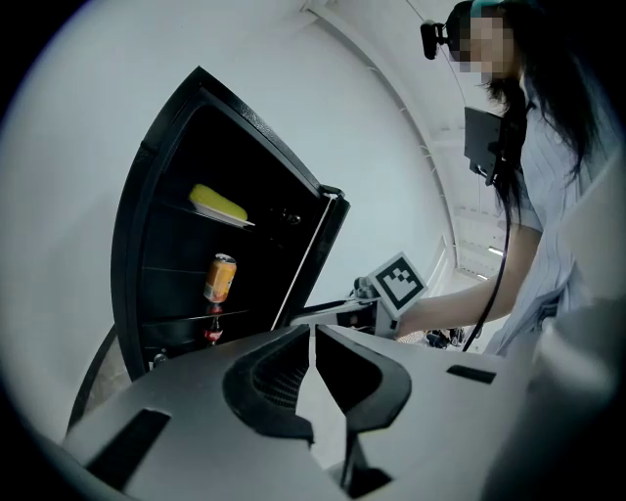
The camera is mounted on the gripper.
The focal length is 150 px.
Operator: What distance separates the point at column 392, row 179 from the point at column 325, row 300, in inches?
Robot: I get 55.5 inches.
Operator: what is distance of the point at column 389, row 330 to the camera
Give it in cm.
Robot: Somewhere near 15.6 centimetres.
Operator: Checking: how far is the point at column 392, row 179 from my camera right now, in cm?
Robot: I'd say 133.5 centimetres.
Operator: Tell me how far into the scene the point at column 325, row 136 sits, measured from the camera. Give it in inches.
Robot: Maybe 34.9 inches.
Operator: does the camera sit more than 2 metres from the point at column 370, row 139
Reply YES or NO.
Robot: NO
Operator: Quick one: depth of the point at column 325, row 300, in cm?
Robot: 137.2 centimetres.
